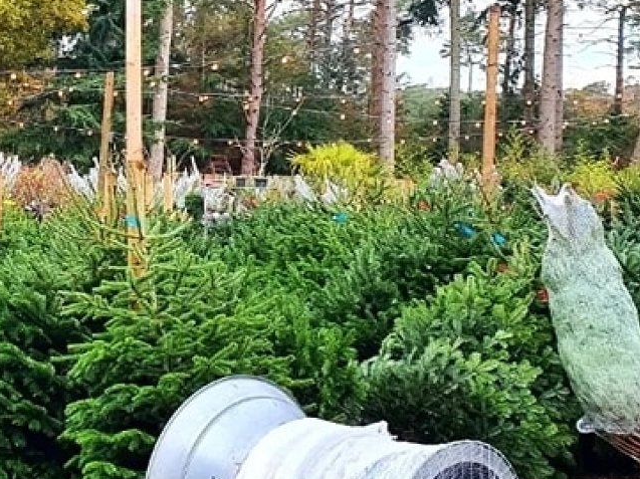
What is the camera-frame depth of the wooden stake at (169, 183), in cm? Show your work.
Edge pixels: (171, 154), (165, 212)
Real span across the view ~ 35.4 cm
Span in pixels = sqrt((171 - 165)**2 + (212 - 154)**2) = 58 px
Focal length ~ 1180 px
Depth = focal length * real span / span in pixels = 1180 * 35.4 / 58 = 720.2 cm
